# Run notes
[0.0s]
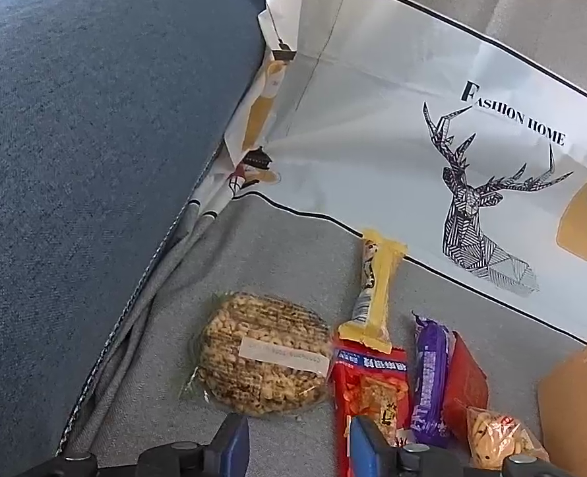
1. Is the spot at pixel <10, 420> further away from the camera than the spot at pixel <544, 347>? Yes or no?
No.
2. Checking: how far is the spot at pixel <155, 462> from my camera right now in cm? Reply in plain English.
Around 8.7 cm.
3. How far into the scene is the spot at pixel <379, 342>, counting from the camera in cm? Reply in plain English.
Around 33.5 cm.
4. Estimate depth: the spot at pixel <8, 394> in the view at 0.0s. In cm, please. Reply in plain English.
It's roughly 12.5 cm from the lens.
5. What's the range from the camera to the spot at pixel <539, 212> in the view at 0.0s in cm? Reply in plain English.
About 52.2 cm from the camera.
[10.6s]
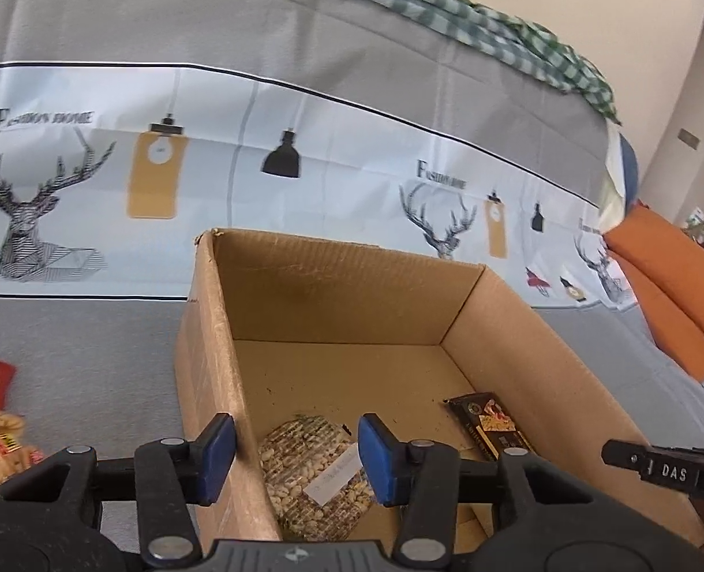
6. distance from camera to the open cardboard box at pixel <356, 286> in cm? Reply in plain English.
Looks like 34.0 cm.
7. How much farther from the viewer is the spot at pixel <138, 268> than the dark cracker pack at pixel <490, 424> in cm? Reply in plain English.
9.1 cm more distance.
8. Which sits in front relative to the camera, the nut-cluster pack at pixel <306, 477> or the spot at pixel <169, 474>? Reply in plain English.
I'd say the spot at pixel <169, 474>.
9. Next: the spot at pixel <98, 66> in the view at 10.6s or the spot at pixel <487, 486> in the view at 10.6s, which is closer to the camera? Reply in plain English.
The closer one is the spot at pixel <487, 486> in the view at 10.6s.
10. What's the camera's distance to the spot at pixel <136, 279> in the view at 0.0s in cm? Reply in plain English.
Depth: 26.4 cm.
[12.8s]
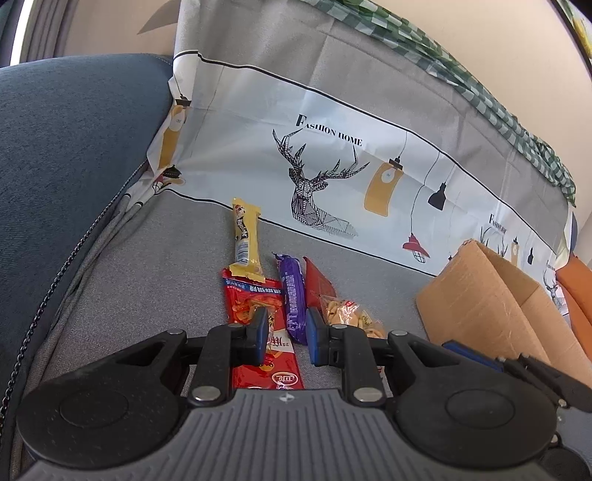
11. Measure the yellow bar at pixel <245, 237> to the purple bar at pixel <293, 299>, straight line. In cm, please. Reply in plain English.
Roughly 8.6 cm in a straight line.
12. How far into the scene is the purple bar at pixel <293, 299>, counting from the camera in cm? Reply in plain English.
Its depth is about 26.2 cm.
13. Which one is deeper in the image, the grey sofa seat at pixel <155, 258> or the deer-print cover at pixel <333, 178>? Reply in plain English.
The deer-print cover, by depth.
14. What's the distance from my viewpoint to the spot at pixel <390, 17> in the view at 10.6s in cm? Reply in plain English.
55.7 cm or so.
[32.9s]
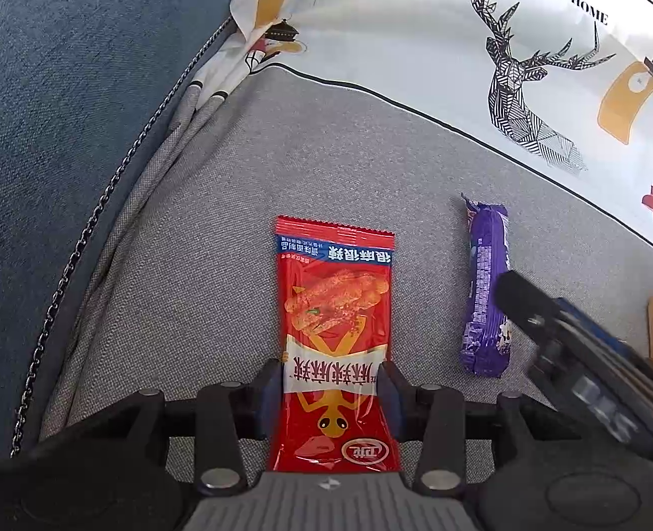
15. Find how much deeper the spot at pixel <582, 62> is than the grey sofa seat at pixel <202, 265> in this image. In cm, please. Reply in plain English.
That's about 10.7 cm.
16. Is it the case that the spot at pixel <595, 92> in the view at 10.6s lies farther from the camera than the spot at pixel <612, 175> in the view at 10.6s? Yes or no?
No.
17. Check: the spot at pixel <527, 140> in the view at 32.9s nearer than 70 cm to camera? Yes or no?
Yes.
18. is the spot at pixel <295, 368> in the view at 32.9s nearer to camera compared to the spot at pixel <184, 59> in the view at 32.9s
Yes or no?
Yes.
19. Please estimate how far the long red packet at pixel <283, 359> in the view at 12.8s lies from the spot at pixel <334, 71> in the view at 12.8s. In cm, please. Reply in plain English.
They're about 48.0 cm apart.
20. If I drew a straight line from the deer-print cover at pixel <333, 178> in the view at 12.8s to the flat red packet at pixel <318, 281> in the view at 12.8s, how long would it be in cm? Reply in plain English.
26.4 cm or so.
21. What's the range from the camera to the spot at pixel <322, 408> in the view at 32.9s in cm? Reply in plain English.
14.5 cm from the camera.
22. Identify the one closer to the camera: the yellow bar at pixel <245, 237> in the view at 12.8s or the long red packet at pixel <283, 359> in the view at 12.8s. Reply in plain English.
Looks like the long red packet.
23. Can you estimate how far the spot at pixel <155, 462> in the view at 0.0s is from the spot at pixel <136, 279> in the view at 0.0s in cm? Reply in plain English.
Close to 18.8 cm.
